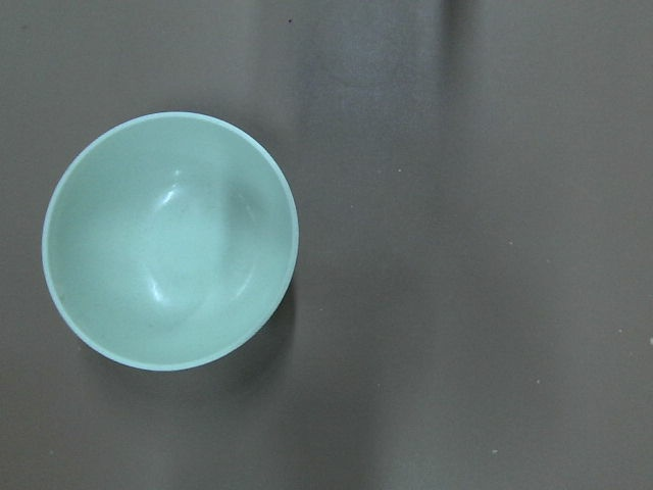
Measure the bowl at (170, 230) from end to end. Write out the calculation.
Real size: about 13.4 cm
Edge pixels: (169, 112), (169, 370)
Size in the image = 370 - 112 = 258 px
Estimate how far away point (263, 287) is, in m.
0.27
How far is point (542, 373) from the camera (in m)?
0.28
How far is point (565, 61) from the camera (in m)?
0.30
